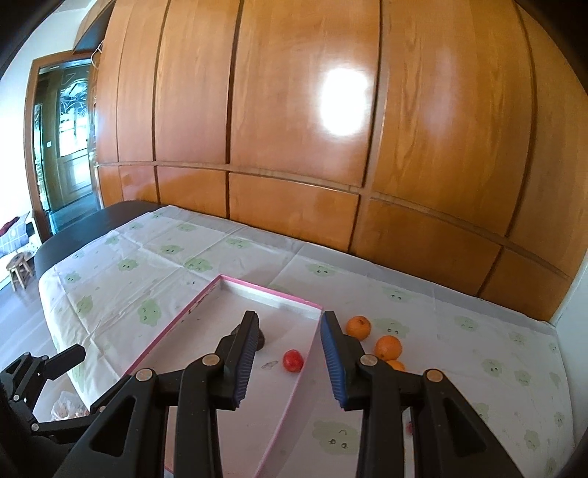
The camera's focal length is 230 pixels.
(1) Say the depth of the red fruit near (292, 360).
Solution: 265 mm
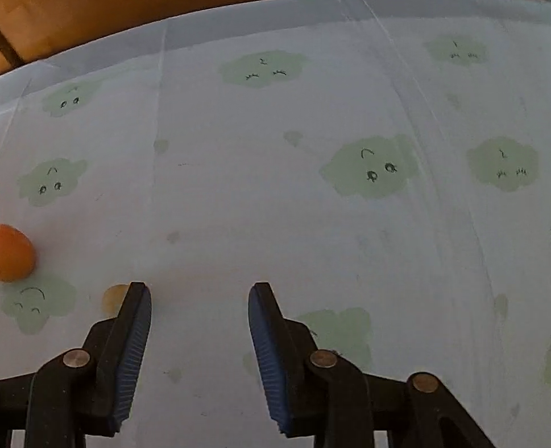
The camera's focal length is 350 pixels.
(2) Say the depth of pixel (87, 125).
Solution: 256 mm
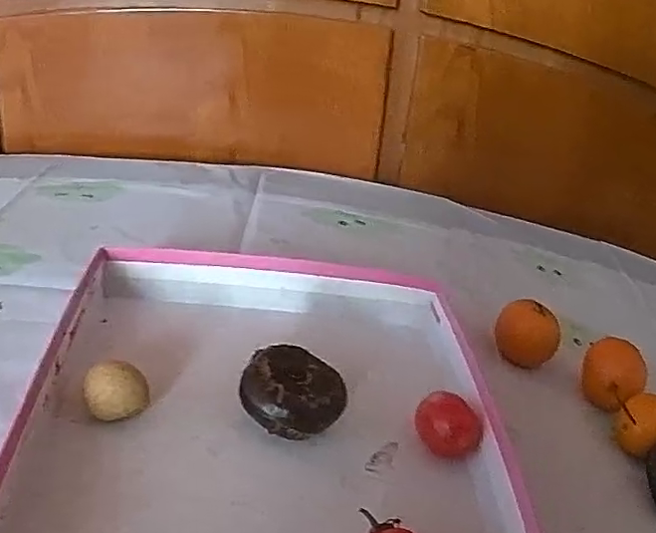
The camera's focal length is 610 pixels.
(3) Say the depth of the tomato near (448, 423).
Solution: 252 mm
